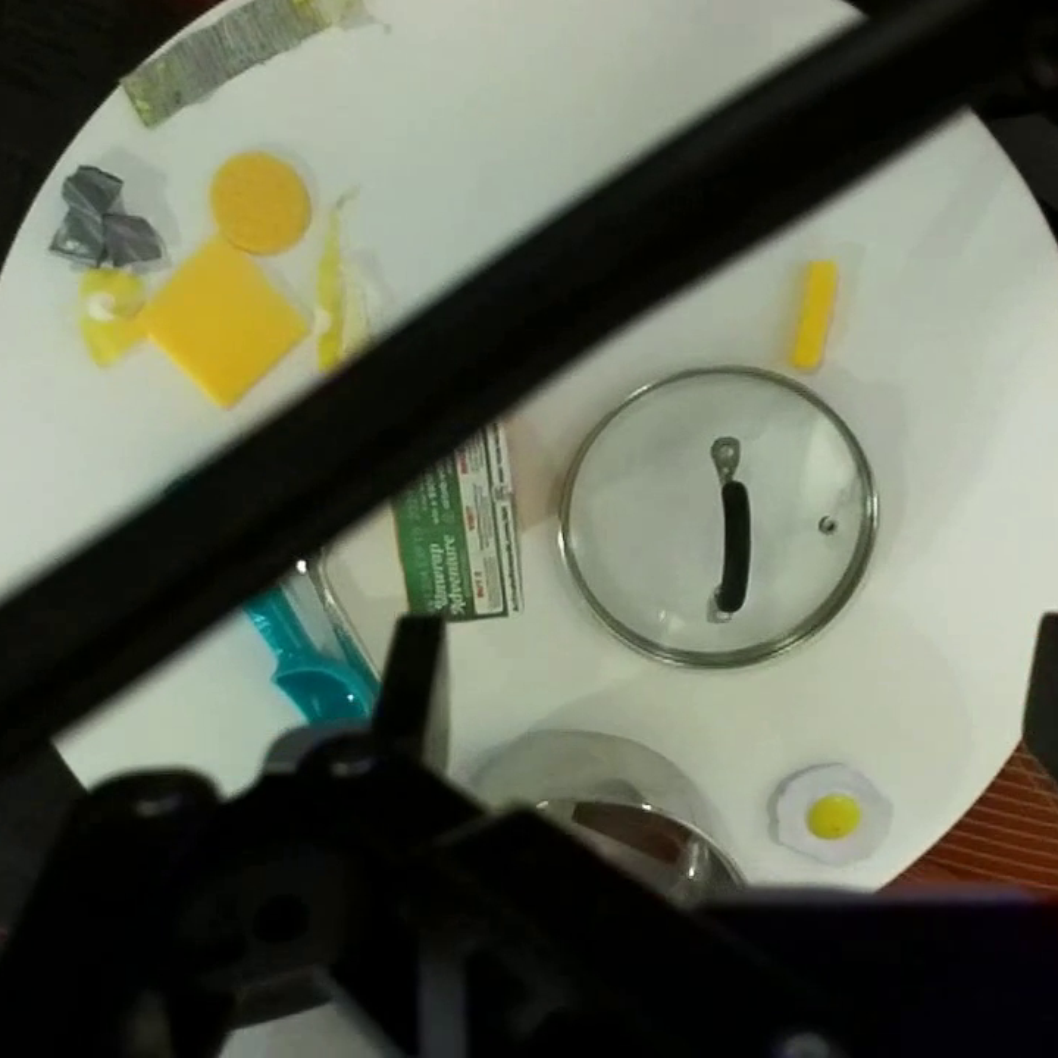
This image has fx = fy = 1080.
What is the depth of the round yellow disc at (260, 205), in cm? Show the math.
Real size: about 4.8 cm
Edges: (260, 152), (260, 253)
Size in pixels = 253 - 152 = 101 px
Distance = focal length * real size / size in pixels = 1080 * 4.8 / 101 = 51.3 cm
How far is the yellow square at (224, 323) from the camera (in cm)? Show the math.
Real size: about 6.5 cm
Edges: (175, 271), (268, 369)
Size in pixels = sqrt((268 - 175)^2 + (369 - 271)^2) = 135 px
Distance = focal length * real size / size in pixels = 1080 * 6.5 / 135 = 52.0 cm
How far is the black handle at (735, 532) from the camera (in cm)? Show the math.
Real size: about 6.6 cm
Edges: (730, 613), (739, 483)
Size in pixels = sqrt((739 - 730)^2 + (613 - 483)^2) = 130 px
Distance = focal length * real size / size in pixels = 1080 * 6.6 / 130 = 54.8 cm
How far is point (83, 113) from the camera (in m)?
1.19
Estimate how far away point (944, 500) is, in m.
0.58
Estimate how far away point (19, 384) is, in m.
0.56
